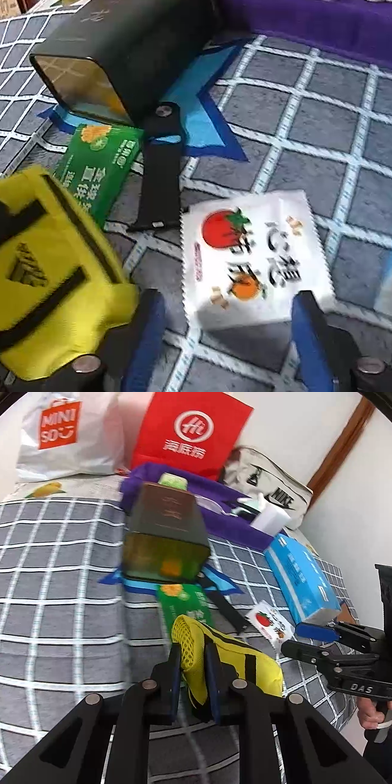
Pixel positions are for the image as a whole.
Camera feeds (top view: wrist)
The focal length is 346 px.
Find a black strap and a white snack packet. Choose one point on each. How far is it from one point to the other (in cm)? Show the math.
Black strap: at (160, 176), depth ≈ 18.6 cm
White snack packet: at (254, 254), depth ≈ 15.0 cm
Offset across the image ≈ 6.1 cm
Depth offset = 18.6 - 15.0 = 3.6 cm
Distance = sqrt(offset across the image^2 + depth offset^2) = sqrt(6.1^2 + 3.6^2) = 7.1 cm
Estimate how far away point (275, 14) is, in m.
0.215
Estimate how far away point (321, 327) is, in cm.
9.4
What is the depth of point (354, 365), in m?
0.076
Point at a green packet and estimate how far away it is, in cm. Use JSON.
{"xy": [97, 164], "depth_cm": 19.5}
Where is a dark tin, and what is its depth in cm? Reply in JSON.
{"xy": [131, 48], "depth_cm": 17.7}
